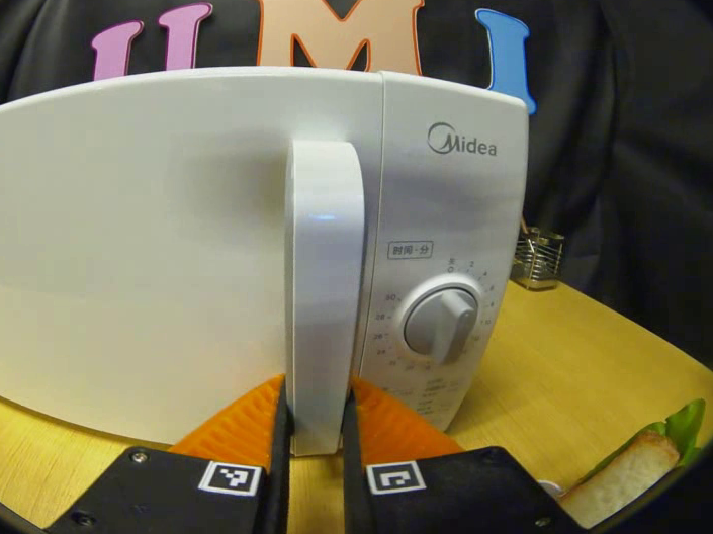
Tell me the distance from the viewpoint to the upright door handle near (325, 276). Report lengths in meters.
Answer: 0.086 meters
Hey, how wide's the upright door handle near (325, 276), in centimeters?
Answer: 2.0 centimeters
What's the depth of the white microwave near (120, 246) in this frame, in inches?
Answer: 4.3 inches
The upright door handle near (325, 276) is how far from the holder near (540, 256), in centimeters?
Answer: 52.1 centimeters
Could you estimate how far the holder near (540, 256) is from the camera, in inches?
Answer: 17.4 inches
